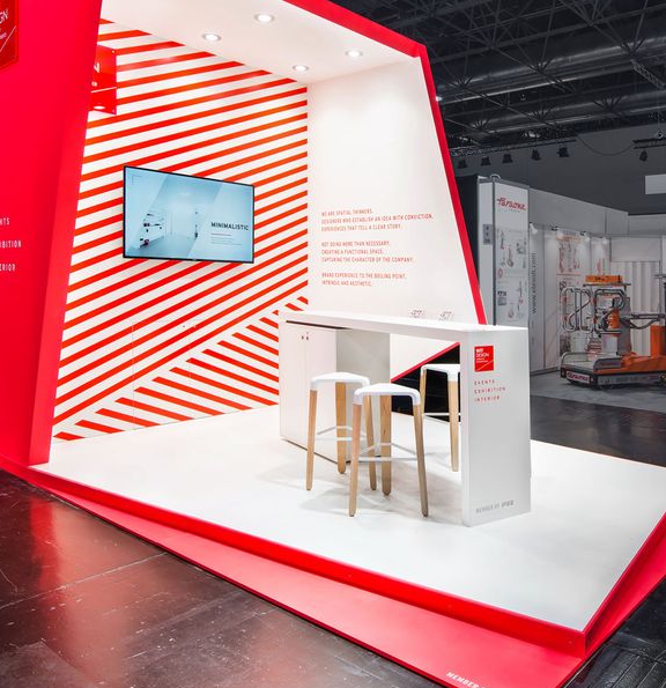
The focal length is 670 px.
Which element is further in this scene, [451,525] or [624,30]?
[624,30]

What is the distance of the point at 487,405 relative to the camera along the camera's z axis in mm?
3317

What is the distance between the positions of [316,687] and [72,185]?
303 cm

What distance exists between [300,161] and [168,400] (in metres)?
2.62

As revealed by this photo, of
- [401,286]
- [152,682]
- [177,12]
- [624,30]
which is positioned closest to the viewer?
[152,682]

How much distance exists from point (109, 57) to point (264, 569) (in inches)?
156

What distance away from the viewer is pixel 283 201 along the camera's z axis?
6396 mm

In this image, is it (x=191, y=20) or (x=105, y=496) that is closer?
(x=105, y=496)

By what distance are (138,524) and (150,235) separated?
2.59 meters

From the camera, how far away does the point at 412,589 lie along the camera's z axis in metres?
2.69

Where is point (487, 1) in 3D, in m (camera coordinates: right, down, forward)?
(1.97, -4.37, 8.34)

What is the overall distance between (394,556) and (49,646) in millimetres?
1387

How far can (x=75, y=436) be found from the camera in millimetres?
5236

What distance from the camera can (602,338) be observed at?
952 cm

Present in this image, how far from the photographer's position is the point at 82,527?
11.7 ft

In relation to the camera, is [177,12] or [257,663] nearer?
[257,663]

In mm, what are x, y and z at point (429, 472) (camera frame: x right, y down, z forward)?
(617, 815, 4283)

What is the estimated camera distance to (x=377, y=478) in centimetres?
418

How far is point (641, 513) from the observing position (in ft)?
11.8

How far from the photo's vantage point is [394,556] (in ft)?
9.75

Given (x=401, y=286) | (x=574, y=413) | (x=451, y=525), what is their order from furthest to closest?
(x=574, y=413) > (x=401, y=286) > (x=451, y=525)

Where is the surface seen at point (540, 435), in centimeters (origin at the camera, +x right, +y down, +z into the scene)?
(184, 81, 590)

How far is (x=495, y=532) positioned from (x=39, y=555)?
2159mm
